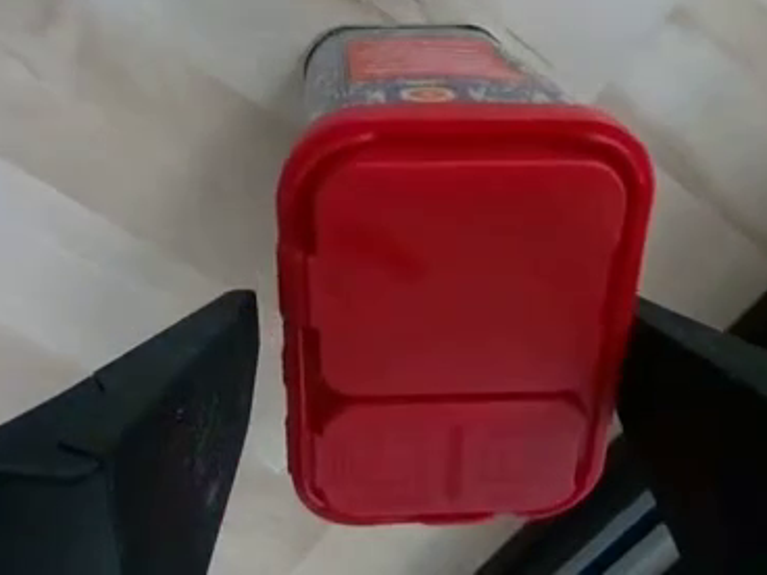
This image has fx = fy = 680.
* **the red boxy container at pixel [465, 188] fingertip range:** 0.04 metres
